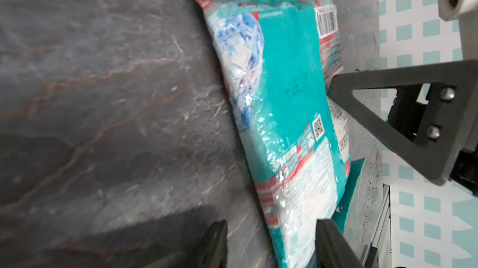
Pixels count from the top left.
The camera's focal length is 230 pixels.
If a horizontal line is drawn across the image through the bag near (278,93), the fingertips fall below it.
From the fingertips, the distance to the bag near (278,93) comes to 5.9 cm.
